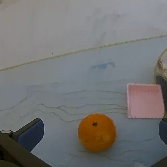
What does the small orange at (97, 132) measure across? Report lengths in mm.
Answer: 38 millimetres
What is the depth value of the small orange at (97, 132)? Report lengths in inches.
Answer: 6.4 inches
